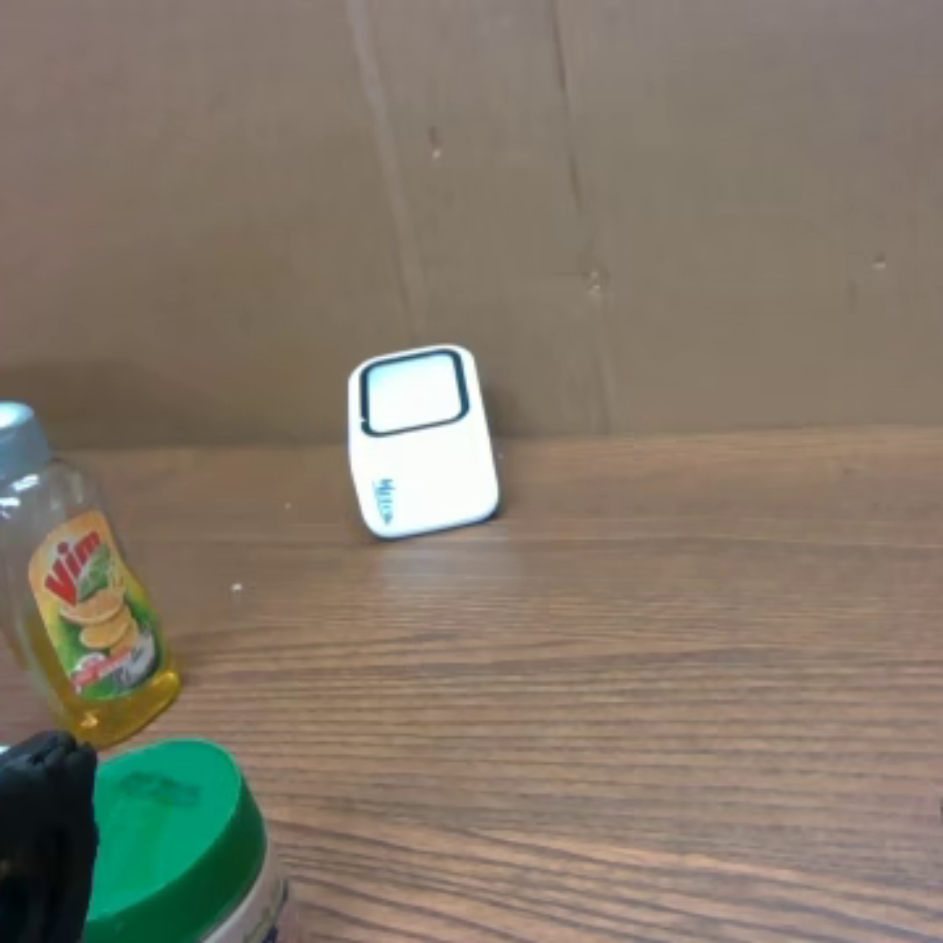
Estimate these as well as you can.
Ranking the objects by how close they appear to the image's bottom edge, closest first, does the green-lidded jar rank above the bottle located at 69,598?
Yes

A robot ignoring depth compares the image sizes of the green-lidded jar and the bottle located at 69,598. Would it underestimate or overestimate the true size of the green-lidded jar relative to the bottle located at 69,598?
Overestimate

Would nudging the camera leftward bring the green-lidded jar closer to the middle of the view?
Yes

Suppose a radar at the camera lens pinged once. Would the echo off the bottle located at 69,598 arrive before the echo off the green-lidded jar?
No

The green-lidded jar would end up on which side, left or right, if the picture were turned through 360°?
Left

